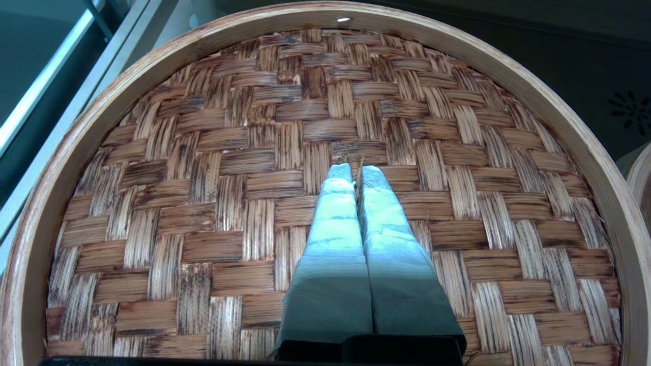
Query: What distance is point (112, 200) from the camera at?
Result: 5.9 in
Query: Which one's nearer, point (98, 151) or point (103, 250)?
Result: Point (103, 250)
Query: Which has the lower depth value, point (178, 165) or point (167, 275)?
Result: Point (167, 275)
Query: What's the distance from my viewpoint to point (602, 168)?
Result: 6.1 in
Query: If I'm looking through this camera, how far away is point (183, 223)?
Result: 5.7 in
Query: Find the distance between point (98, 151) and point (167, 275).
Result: 3.1 in
